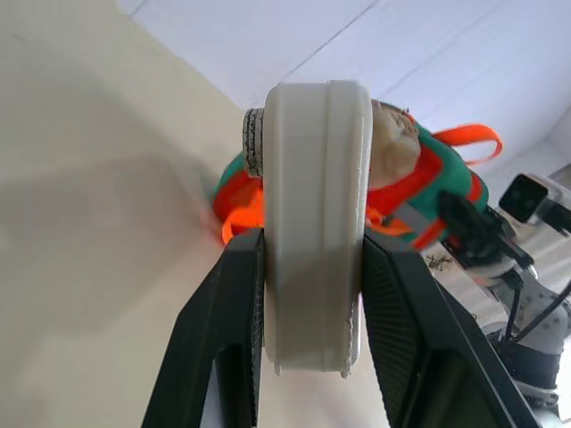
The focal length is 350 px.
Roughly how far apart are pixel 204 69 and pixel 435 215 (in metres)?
0.43

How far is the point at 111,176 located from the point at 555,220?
13.84 inches

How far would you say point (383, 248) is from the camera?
78 millimetres

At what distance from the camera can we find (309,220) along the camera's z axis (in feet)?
0.28

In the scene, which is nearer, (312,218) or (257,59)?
(312,218)

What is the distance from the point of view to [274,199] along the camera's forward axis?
0.09 meters

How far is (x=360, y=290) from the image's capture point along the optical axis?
0.09m

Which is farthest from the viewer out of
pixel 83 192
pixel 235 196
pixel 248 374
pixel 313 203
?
pixel 235 196

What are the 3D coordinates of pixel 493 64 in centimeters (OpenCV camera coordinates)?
(51.1, -36.8, 84.1)

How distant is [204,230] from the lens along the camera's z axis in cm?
30.3

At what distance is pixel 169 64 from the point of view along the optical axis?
18.25 inches

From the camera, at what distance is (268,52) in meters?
0.60

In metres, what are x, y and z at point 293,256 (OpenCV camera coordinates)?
(0.002, 0.010, 0.086)

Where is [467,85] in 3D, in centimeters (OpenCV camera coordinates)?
(45.9, -32.6, 86.5)

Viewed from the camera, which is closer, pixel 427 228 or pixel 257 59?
pixel 427 228

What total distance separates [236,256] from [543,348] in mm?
380

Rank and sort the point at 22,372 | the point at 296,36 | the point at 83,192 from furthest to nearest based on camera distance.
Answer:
the point at 296,36 → the point at 83,192 → the point at 22,372

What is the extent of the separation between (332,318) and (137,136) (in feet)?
0.89

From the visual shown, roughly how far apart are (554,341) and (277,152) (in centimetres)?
37.8

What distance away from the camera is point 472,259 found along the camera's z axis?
319 millimetres

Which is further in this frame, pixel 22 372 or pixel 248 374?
pixel 22 372

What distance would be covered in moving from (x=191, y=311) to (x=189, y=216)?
24.0cm

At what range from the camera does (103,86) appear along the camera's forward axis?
0.995 ft
